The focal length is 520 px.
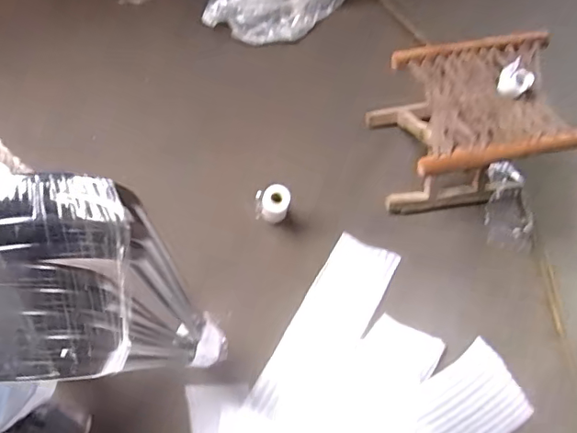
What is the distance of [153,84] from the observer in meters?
1.28

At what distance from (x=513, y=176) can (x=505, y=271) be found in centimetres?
21.1

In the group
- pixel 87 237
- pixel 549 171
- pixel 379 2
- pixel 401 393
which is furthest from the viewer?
pixel 379 2

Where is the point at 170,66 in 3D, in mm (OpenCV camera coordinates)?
(-292, -370, 1289)

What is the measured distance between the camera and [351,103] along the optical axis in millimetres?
1218

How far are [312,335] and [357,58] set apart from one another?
0.64m

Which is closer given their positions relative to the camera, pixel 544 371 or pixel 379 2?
pixel 544 371

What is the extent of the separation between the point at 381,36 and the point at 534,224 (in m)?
0.55

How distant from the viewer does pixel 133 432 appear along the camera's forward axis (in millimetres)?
1005

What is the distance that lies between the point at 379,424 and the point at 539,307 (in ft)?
1.29

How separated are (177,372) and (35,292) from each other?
2.782 ft

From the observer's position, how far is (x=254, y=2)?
48.12 inches

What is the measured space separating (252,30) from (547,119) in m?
0.69

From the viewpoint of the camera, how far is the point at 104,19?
4.283 ft

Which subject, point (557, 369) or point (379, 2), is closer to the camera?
point (557, 369)

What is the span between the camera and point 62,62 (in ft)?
4.17

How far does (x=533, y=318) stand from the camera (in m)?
1.05

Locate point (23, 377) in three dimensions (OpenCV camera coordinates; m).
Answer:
(-0.113, 0.069, 0.220)

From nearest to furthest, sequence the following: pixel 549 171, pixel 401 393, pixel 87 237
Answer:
pixel 87 237 < pixel 401 393 < pixel 549 171

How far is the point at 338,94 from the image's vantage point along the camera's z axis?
4.028 feet

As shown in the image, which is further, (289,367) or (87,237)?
(289,367)

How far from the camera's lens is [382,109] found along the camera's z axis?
3.919ft

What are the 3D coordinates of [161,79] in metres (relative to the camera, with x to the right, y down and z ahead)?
(-0.313, -0.337, 1.284)
